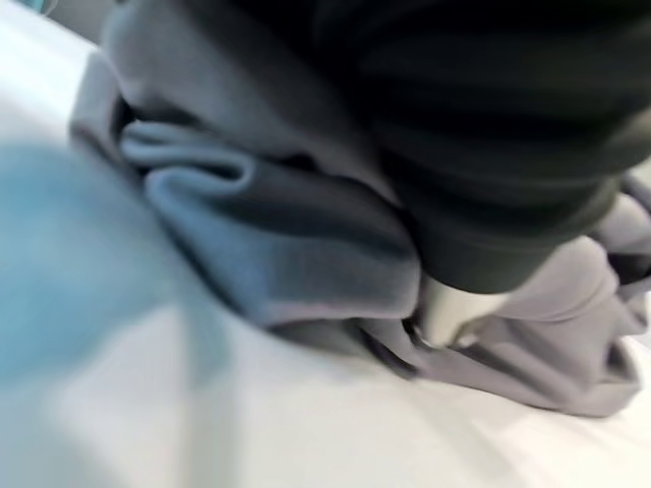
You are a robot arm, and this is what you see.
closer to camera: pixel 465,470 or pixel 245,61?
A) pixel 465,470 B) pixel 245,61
B
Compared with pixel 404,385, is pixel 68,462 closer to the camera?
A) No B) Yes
B
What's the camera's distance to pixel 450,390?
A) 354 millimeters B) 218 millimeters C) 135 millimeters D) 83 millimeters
C
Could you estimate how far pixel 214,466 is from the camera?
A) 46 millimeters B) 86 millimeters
B
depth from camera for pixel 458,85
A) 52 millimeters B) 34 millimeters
A
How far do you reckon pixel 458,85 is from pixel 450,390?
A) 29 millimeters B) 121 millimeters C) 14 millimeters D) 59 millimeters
B
